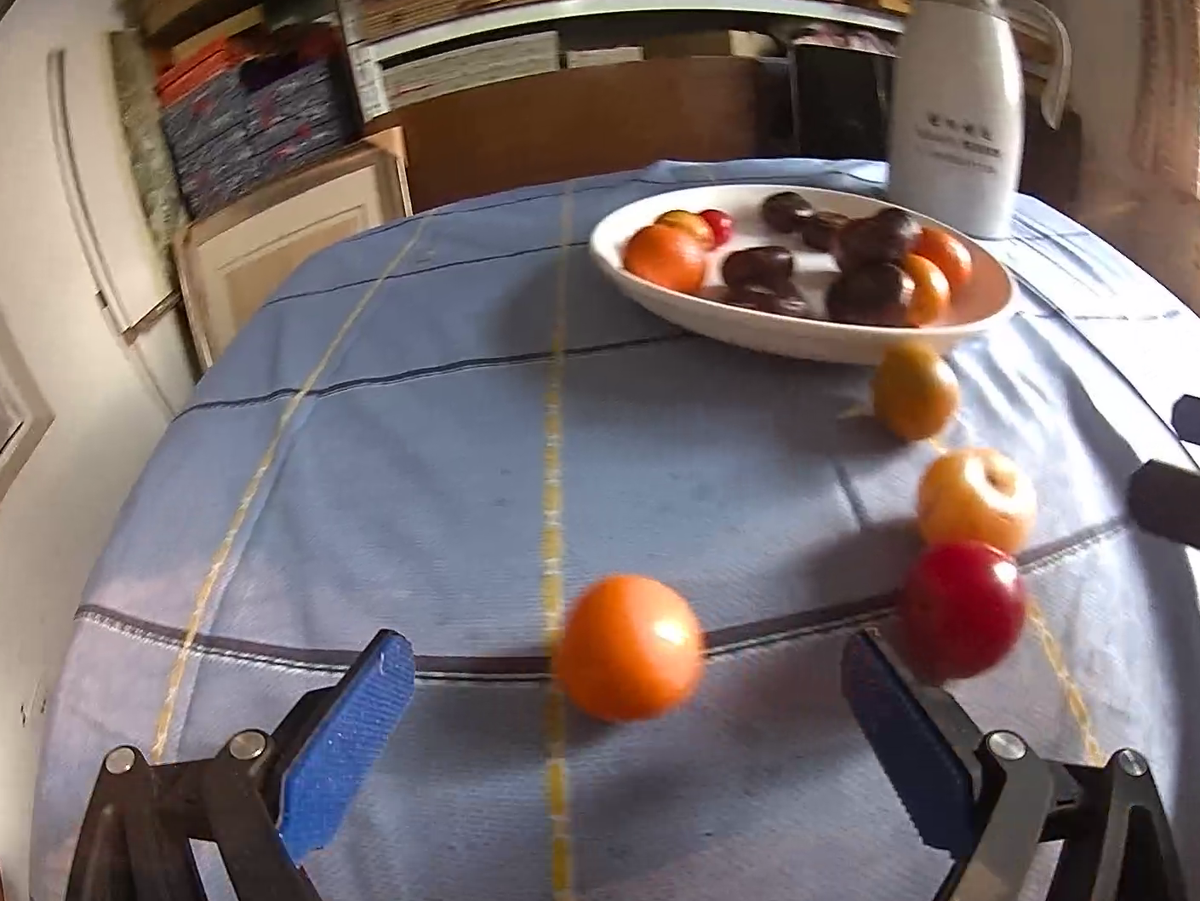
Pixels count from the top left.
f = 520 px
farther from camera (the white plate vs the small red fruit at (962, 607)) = white plate
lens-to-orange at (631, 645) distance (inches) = 4
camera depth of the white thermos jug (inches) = 12
